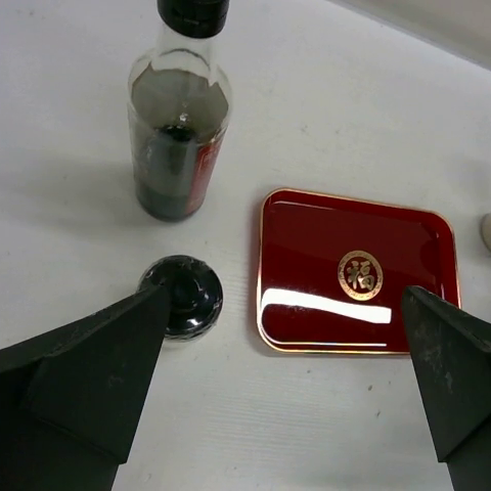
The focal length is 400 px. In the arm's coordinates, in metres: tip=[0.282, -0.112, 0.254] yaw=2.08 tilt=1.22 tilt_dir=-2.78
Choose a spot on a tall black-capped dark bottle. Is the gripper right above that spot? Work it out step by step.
Tall black-capped dark bottle: at (178, 123)
Spot straight below the gripper: (195, 344)
Gap right in the picture ≈ -0.040 m
Gap up in the picture ≈ 0.114 m
Picture right, in the arm's axes = (cos(yaw), sin(yaw)) = (cos(2.08), sin(2.08)) = (-0.487, 0.873)
Picture up, in the arm's axes = (-sin(yaw), cos(yaw)) = (-0.873, -0.487)
Move = gap right × picture right + gap up × picture up = -0.040 × (-0.487, 0.873) + 0.114 × (-0.873, -0.487) = (-0.080, -0.090) m
Goal = tip + move = (0.282, -0.112) + (-0.080, -0.090) = (0.202, -0.202) m
Distance to move = √((-0.080)² + (-0.090)²) = 0.120 m
Lined up (within 0.02 m)? 0.120 ≥ 0.02, so no
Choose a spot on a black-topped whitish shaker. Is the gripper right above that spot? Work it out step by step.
Black-topped whitish shaker: at (183, 295)
Spot straight below the gripper: (195, 344)
Gap right in the picture ≈ -0.025 m
Gap up in the picture ≈ 0.022 m
Picture right, in the arm's axes = (cos(yaw), sin(yaw)) = (cos(2.08), sin(2.08)) = (-0.487, 0.873)
Picture up, in the arm's axes = (-sin(yaw), cos(yaw)) = (-0.873, -0.487)
Move = gap right × picture right + gap up × picture up = -0.025 × (-0.487, 0.873) + 0.022 × (-0.873, -0.487) = (-0.007, -0.033) m
Goal = tip + move = (0.282, -0.112) + (-0.007, -0.033) = (0.275, -0.145) m
Distance to move = √((-0.007)² + (-0.033)²) = 0.034 m
Lined up (within 0.02 m)? 0.034 ≥ 0.02, so no
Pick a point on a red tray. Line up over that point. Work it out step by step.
Red tray: at (357, 270)
Spot straight below the gripper: (195, 344)
Gap right in the picture ≈ 0.168 m
Gap up in the picture ≈ 0.082 m
Picture right, in the arm's axes = (cos(yaw), sin(yaw)) = (cos(2.08), sin(2.08)) = (-0.487, 0.873)
Picture up, in the arm's axes = (-sin(yaw), cos(yaw)) = (-0.873, -0.487)
Move = gap right × picture right + gap up × picture up = 0.168 × (-0.487, 0.873) + 0.082 × (-0.873, -0.487) = (-0.153, 0.107) m
Goal = tip + move = (0.282, -0.112) + (-0.153, 0.107) = (0.129, -0.005) m
Distance to move = √((-0.153)² + 0.107²) = 0.187 m
Lined up before the move (within 0.02 m)? 0.187 ≥ 0.02, so no
